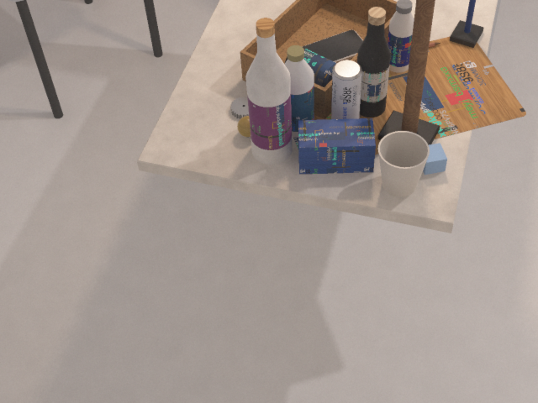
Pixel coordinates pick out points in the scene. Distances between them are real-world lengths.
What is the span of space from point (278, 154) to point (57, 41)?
145.3 centimetres

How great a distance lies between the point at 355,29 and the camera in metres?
1.807

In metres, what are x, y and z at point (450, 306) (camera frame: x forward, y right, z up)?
(2.081, 0.443, -0.257)

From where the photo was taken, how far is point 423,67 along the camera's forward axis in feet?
4.806

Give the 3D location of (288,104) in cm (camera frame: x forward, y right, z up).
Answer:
(149.1, 3.4, 17.0)

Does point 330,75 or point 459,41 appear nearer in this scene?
point 330,75

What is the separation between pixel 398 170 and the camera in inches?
57.07

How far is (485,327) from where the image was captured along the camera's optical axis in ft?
6.696

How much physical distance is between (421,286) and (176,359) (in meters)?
0.627

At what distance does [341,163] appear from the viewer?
154.1 cm

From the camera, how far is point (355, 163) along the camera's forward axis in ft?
5.055

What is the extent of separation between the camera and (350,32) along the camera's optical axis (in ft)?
5.874

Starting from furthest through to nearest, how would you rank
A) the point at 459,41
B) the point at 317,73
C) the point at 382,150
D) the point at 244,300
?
the point at 244,300
the point at 459,41
the point at 317,73
the point at 382,150

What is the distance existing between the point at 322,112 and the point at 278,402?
70.3cm

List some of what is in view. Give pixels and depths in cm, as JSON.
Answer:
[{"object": "can", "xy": [345, 90], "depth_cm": 154.8}]

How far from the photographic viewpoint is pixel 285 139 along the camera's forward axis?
1546 millimetres

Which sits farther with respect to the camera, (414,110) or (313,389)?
(313,389)

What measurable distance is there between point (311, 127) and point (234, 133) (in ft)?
0.572
